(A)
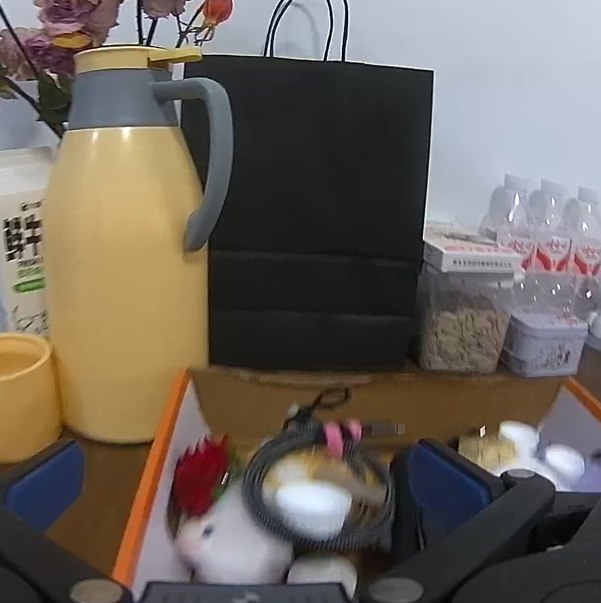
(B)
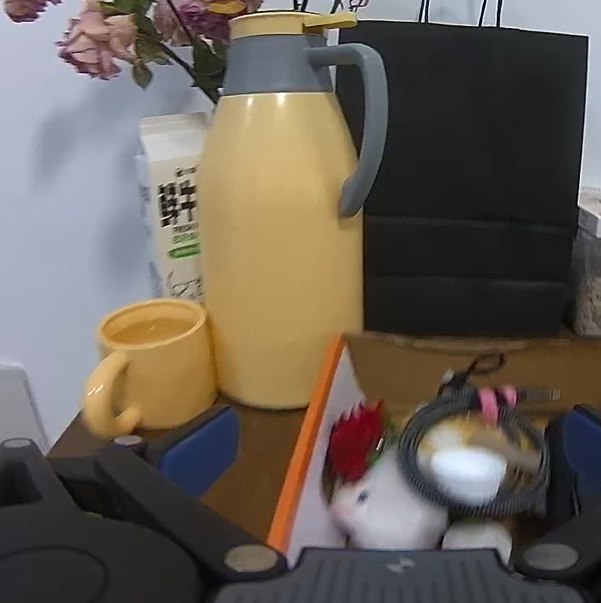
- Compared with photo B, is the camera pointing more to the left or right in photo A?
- Right.
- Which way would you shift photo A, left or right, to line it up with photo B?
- Right.
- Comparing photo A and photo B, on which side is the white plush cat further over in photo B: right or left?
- Right.
